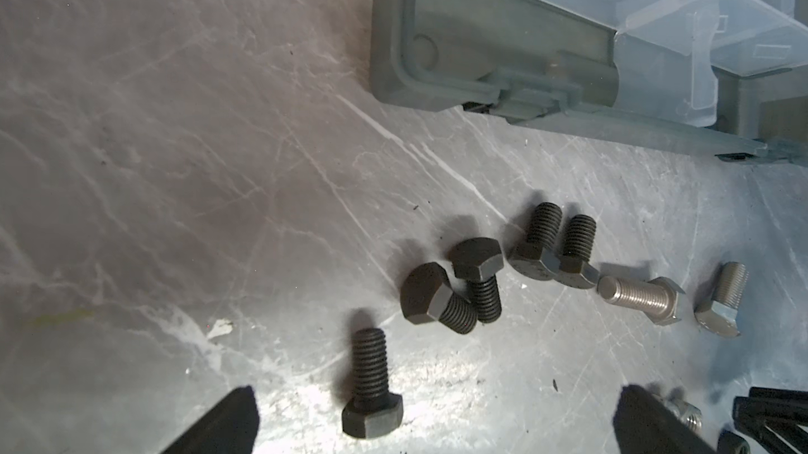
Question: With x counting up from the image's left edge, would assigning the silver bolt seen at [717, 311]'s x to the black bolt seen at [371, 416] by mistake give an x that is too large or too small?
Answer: Too large

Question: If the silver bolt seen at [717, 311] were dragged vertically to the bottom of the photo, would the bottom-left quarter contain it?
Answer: No

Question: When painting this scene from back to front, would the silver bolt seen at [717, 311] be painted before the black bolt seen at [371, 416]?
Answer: Yes

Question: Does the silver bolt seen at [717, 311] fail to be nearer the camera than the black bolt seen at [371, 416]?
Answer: Yes

